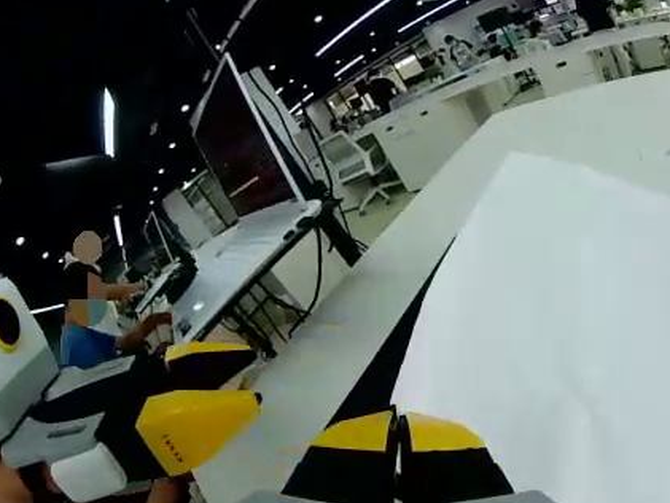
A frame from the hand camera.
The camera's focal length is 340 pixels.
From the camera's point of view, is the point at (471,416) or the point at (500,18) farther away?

point at (500,18)

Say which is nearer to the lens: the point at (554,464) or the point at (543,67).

point at (554,464)

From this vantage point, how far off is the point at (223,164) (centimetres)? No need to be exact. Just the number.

59

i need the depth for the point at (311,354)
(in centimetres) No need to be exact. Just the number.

41

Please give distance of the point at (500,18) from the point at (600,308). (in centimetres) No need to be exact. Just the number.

595

